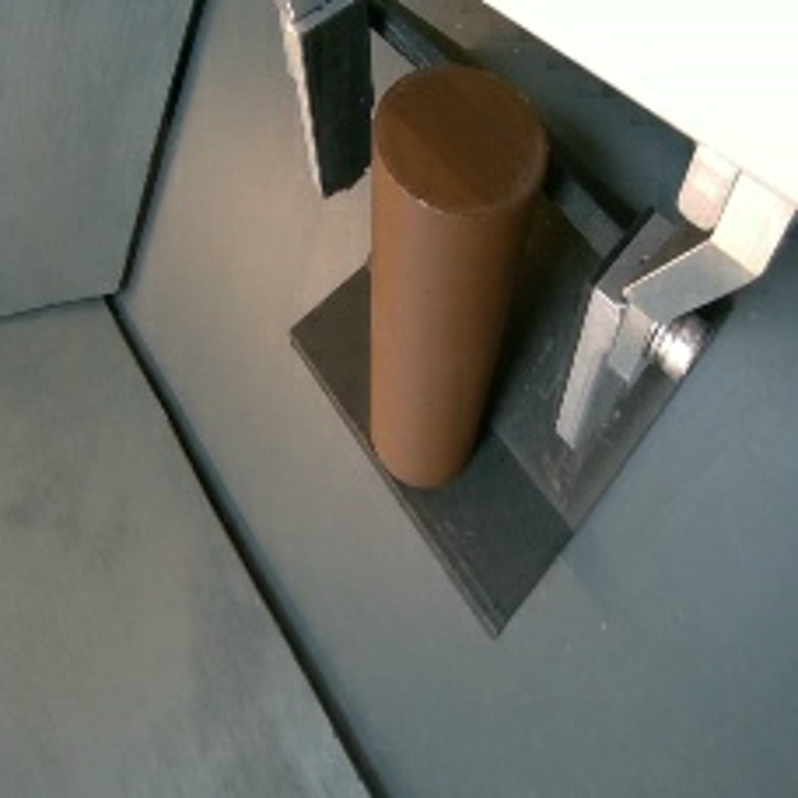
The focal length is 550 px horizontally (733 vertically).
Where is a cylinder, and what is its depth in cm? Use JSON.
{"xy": [460, 159], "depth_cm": 12.1}
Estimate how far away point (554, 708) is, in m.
0.213
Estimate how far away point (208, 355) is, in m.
0.314
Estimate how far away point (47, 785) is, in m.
0.264
